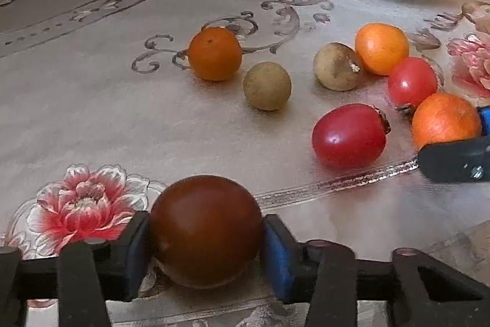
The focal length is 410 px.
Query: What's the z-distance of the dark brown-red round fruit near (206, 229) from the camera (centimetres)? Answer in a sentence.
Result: Along the camera's viewing axis, the dark brown-red round fruit near (206, 229) is 12.5 centimetres out.
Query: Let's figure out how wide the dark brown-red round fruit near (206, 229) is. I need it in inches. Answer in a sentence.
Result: For the dark brown-red round fruit near (206, 229), the width is 1.5 inches.
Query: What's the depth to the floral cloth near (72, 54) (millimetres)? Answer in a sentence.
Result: The camera sees the floral cloth near (72, 54) at a depth of 264 millimetres.
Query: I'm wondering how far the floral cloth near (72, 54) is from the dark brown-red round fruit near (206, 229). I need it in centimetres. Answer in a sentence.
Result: The distance from the dark brown-red round fruit near (206, 229) to the floral cloth near (72, 54) is 18.4 centimetres.
